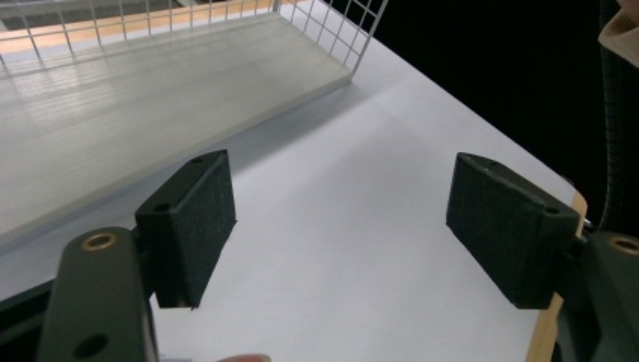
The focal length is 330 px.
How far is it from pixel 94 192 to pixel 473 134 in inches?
17.77

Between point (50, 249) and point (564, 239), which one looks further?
point (50, 249)

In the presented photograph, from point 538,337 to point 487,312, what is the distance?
52 millimetres

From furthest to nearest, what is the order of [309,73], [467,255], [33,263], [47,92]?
[309,73] > [467,255] > [47,92] > [33,263]

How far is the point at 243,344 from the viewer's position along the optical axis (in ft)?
0.69

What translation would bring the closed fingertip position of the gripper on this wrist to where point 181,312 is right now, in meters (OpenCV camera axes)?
(-0.100, 0.084, 0.100)

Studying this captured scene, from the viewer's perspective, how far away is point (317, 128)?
36.6cm

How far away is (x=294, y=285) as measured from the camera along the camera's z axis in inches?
9.75

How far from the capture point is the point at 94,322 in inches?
2.01

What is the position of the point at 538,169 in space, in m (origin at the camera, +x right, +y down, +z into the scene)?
(0.314, -0.017, 0.465)

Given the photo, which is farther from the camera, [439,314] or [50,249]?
[439,314]

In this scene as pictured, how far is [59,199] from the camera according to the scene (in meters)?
0.22

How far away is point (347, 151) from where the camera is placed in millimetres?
359

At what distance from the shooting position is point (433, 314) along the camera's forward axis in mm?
270

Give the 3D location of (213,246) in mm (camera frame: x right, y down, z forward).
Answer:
(-30, 19, 93)

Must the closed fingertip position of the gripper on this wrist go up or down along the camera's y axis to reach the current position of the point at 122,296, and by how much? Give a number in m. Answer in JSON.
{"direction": "down", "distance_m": 0.018}

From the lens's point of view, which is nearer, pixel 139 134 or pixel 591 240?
pixel 591 240

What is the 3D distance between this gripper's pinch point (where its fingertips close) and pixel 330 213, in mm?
191

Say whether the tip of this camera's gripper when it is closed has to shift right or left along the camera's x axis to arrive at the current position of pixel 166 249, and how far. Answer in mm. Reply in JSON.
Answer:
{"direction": "left", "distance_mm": 45}

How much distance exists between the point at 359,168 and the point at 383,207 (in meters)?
0.05

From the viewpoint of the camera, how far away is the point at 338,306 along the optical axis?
0.25 m

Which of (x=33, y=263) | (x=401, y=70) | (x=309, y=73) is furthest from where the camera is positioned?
(x=401, y=70)

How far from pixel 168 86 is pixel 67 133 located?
9.6 centimetres

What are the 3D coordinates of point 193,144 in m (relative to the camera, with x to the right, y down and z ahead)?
(-0.109, -0.032, 0.281)

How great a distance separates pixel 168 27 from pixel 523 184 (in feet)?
1.32

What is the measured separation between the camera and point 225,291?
0.751 feet

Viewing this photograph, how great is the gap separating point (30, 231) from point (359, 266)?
0.23m
